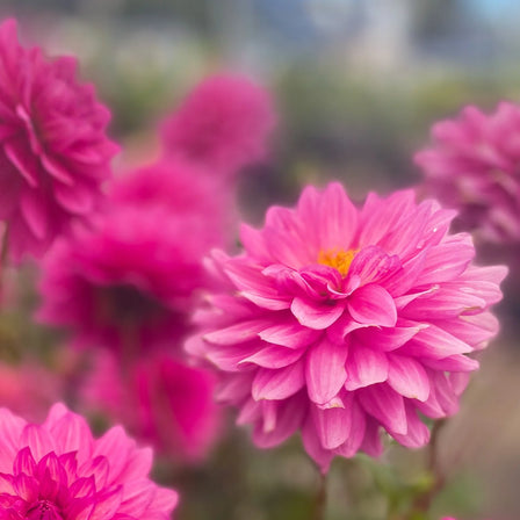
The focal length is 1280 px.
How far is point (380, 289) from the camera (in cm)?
44.0
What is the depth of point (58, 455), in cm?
44.4
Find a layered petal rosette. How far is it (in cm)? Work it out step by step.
Pixel: (347, 323)
Endpoints: (215, 367), (503, 267)
Span in the image = √((503 − 215)² + (367 − 267)²) = 305 px
Real span ≈ 10.6 cm
Depth = focal length × real span / span in the image = 1280 × 10.6 / 305 = 44.5 cm
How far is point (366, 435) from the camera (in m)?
0.454
